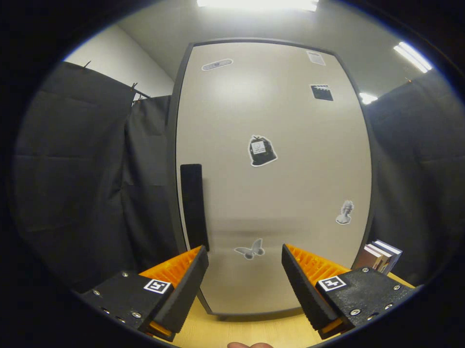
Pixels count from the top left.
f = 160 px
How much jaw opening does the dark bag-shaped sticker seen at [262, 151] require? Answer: ~3.8 centimeters
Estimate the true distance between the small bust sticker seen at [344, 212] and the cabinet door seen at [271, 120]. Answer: ~22.7 centimeters
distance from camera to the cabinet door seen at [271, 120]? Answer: ~23.7 centimeters
